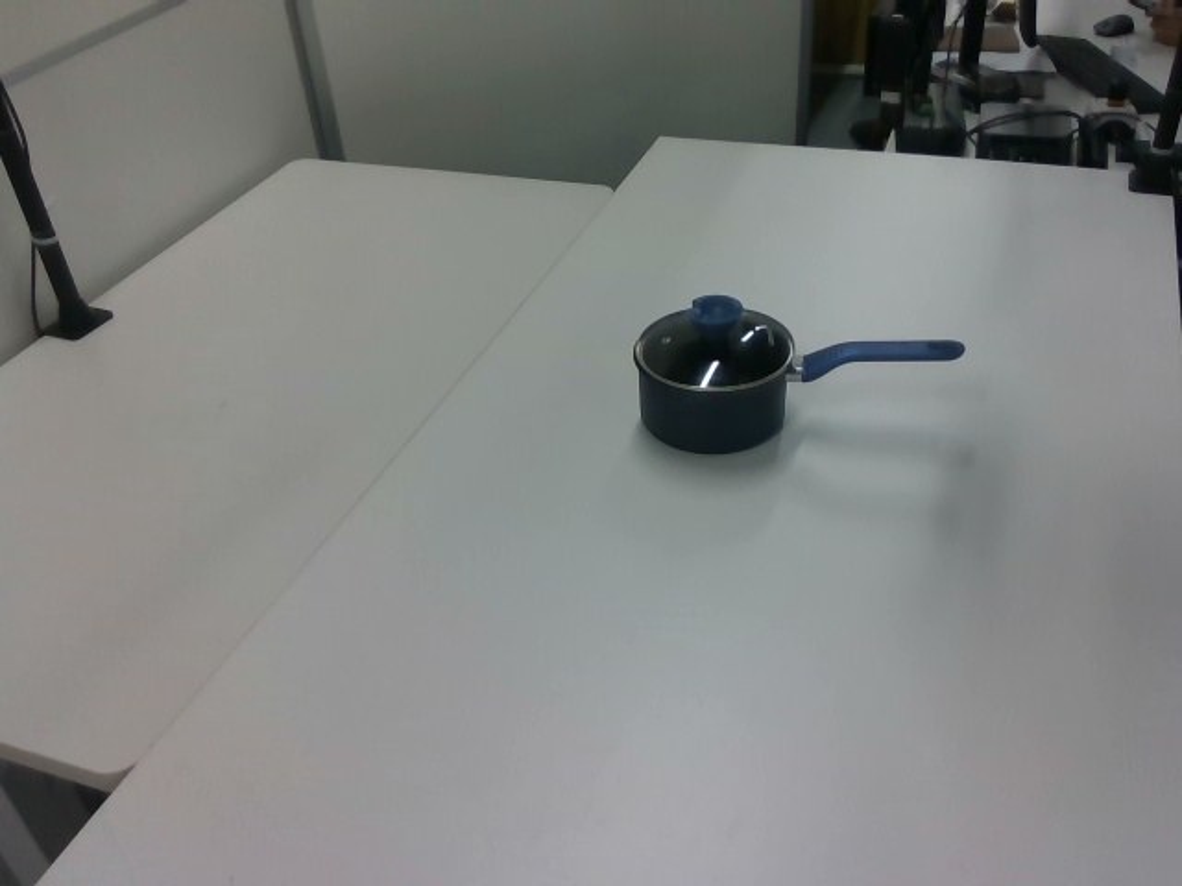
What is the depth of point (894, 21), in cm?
95.0
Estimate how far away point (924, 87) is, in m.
1.079
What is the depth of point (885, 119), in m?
1.012
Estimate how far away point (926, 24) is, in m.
0.983
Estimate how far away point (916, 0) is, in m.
0.961
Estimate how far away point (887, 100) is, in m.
1.001
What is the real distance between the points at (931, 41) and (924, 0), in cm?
7.2
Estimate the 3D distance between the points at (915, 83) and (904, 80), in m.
0.119
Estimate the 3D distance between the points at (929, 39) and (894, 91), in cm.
9.2
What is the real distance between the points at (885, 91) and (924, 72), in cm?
10.3
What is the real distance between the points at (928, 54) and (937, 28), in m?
0.040
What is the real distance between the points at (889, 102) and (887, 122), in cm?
1.8
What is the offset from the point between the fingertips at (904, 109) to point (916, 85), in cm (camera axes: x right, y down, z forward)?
1.9, -3.0, 2.5
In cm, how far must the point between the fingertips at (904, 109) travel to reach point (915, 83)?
4.4
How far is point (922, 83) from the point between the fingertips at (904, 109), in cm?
4.5
